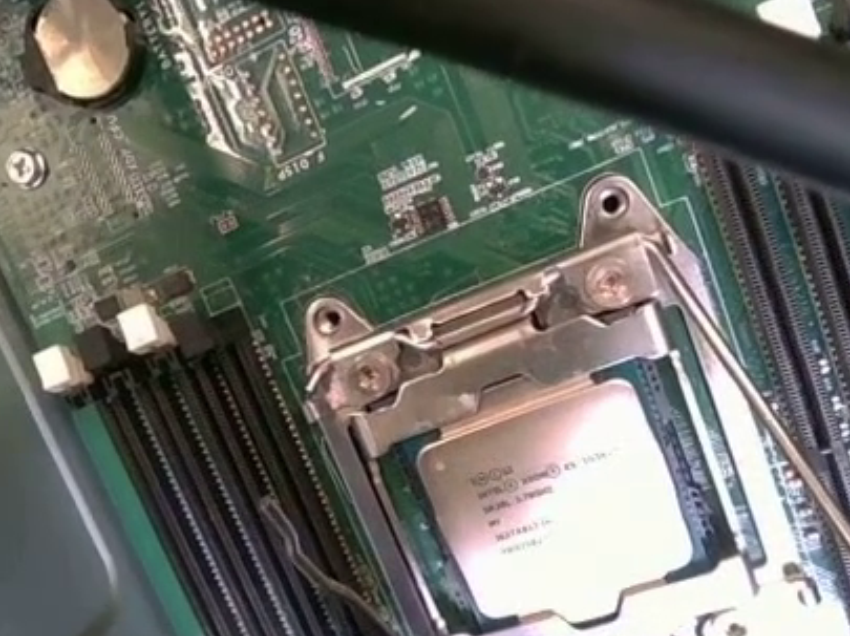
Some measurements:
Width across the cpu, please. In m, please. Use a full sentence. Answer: The width across the cpu works out to 0.042 meters.
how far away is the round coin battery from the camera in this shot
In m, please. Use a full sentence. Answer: The round coin battery lies at roughly 0.155 meters from the camera.
